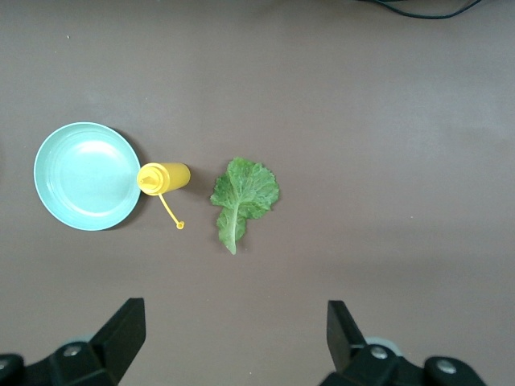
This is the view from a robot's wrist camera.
if the hand moves 0.5 m straight ahead, does it still fall short of the leaf
(yes/no)
No.
Hey, is the hand aimed at the leaf to within about 0.05 m? (yes/no)
Yes.
